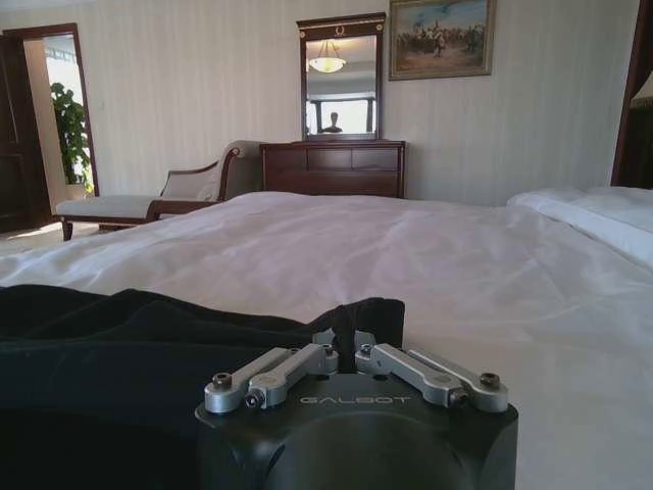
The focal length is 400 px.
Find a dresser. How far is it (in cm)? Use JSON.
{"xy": [341, 167], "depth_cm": 311.1}
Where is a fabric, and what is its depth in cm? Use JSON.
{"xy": [513, 295], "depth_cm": 50.2}
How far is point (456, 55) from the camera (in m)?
3.150
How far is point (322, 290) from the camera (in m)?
0.540
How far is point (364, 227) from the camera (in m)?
0.916
